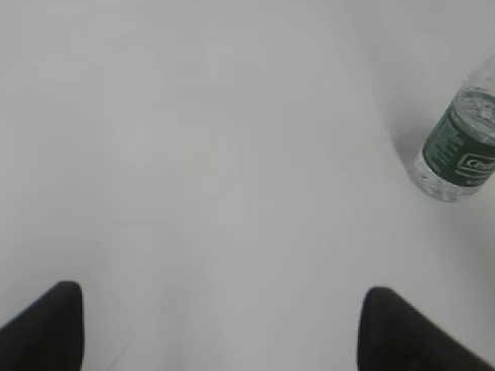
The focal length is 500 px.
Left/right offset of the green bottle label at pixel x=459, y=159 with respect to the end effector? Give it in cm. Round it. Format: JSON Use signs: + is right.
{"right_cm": 19}
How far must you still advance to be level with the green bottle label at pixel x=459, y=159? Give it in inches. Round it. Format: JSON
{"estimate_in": 11}
